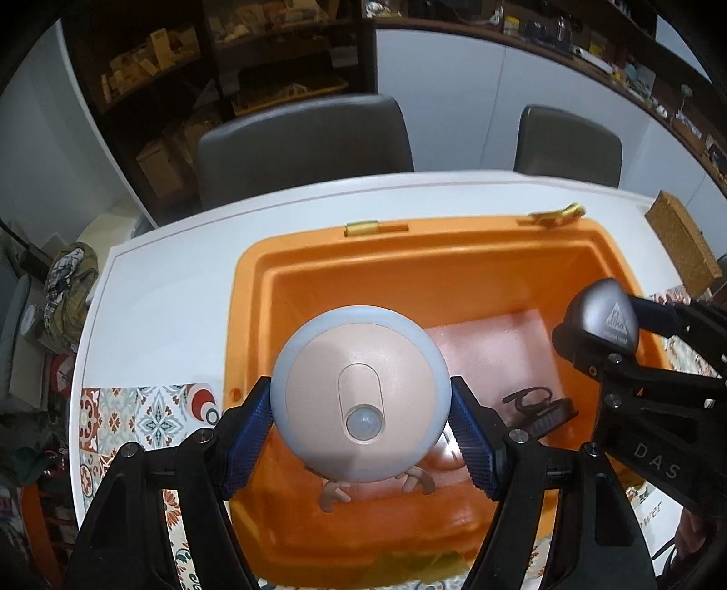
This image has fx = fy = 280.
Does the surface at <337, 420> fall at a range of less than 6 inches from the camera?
Yep
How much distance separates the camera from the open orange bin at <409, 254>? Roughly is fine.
Approx. 7 inches
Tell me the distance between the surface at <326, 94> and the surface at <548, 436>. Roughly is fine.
Approx. 38 inches
